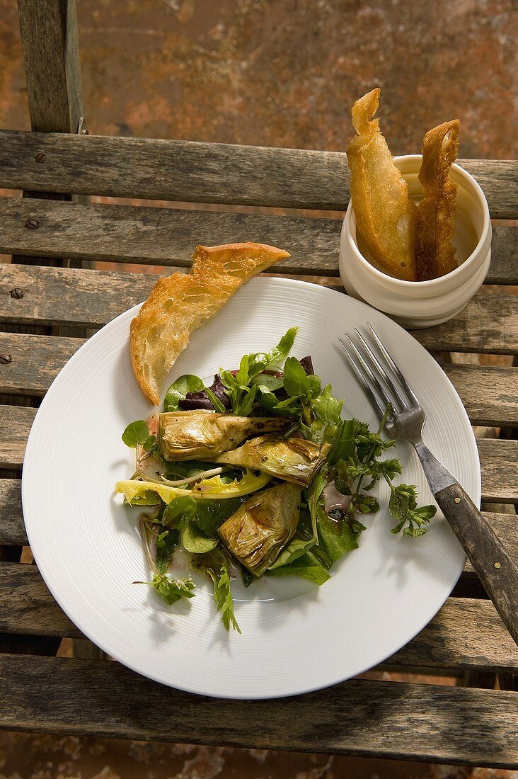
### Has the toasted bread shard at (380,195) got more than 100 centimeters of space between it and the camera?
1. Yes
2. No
2

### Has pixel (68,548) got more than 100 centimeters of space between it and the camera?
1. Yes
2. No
2

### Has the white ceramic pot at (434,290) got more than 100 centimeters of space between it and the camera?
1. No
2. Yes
1

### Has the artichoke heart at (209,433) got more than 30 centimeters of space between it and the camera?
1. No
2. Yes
2

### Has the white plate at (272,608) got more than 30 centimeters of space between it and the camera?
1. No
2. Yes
2

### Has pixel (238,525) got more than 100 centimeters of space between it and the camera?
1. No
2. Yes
1

